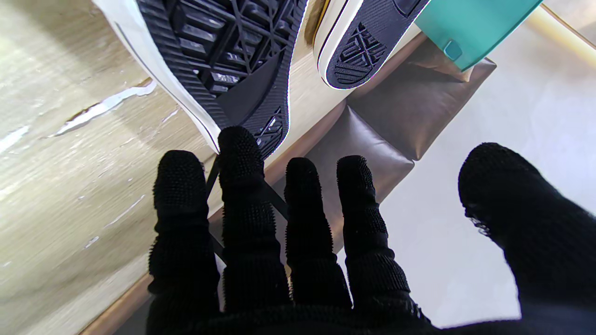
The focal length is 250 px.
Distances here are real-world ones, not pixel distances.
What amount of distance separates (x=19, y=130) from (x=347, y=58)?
228 millimetres

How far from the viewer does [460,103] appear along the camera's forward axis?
605 millimetres

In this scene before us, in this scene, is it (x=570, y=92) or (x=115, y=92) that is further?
(x=570, y=92)

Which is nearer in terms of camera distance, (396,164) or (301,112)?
(301,112)

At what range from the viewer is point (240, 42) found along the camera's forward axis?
0.360 ft

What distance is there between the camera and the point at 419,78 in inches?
24.39

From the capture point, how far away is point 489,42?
332mm

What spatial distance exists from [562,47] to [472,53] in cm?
58.3

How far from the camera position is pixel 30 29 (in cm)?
9.3

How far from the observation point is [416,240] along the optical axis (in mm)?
511

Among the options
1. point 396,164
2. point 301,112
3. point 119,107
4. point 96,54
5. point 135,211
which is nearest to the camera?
point 96,54

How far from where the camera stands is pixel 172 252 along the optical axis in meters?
0.08

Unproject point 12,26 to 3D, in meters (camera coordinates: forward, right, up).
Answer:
(0.088, -0.105, 0.050)

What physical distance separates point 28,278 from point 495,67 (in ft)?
3.00

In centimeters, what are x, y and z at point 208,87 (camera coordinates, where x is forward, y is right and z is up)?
(11.4, -4.3, 3.5)

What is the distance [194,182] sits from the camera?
8.8 cm

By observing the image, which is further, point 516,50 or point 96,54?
point 516,50

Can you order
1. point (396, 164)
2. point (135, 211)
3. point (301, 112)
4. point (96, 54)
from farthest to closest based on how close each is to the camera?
point (396, 164), point (301, 112), point (135, 211), point (96, 54)

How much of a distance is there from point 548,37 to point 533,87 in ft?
0.61

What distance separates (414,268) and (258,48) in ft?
1.69

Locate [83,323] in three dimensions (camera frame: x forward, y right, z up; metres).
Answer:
(0.375, -0.332, -0.238)

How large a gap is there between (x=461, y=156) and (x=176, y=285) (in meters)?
0.63

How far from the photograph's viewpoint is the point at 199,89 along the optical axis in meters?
0.11
